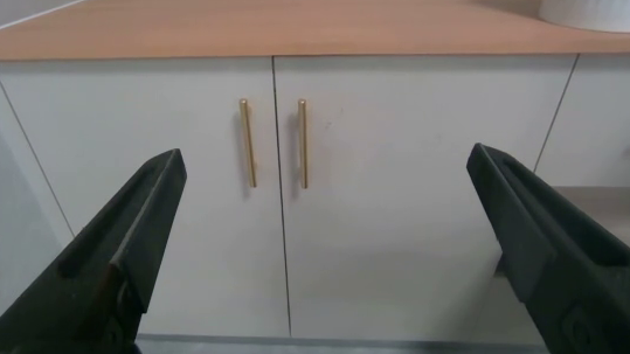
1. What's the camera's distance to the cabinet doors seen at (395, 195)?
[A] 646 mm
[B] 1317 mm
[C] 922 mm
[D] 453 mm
[A]
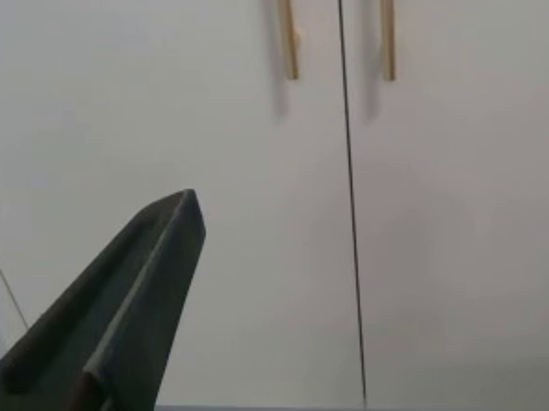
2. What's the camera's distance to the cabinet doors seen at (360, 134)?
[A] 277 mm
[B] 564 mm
[B]
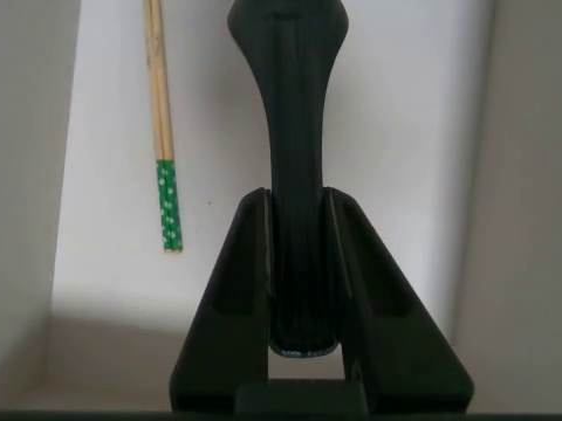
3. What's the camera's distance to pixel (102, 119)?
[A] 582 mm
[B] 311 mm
[B]
